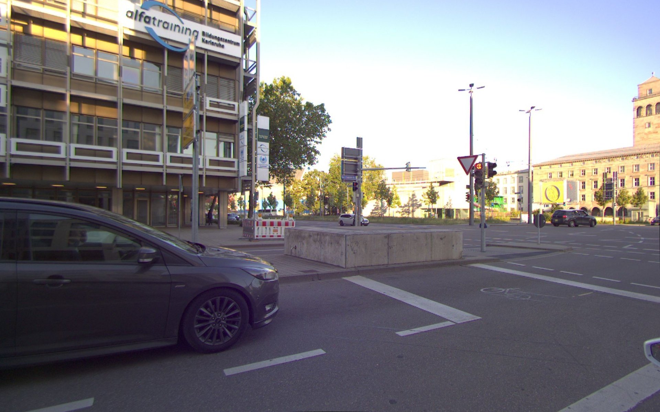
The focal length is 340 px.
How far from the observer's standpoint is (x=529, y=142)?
4388cm

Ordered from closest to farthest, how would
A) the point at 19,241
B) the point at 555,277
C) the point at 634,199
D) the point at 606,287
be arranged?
the point at 19,241 → the point at 606,287 → the point at 555,277 → the point at 634,199

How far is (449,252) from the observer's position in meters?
9.29

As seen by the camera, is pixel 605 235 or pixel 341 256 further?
pixel 605 235

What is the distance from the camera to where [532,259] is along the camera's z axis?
968 centimetres

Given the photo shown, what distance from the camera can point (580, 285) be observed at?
6.68 metres

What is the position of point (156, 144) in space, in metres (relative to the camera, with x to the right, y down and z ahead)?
(-12.09, -4.26, 23.23)

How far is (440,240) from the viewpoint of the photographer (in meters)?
9.17

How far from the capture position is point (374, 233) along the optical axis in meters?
8.06

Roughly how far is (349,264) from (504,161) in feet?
130

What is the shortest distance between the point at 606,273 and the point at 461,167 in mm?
6354

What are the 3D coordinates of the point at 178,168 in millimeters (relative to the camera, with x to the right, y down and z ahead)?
(-10272, -2566, 22653)

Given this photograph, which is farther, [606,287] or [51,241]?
[606,287]

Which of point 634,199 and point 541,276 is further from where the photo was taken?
point 634,199

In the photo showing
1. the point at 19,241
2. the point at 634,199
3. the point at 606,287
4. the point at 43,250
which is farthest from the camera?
the point at 634,199

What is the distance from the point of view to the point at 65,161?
1932 centimetres

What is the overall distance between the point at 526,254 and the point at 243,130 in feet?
63.2

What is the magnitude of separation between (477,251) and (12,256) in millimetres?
11683

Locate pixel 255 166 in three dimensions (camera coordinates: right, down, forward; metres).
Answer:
(-6.23, -3.29, 27.49)

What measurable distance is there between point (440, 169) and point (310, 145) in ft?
152

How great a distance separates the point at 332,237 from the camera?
8.01m

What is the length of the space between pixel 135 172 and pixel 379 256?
20.1 m

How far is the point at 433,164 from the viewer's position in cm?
7892
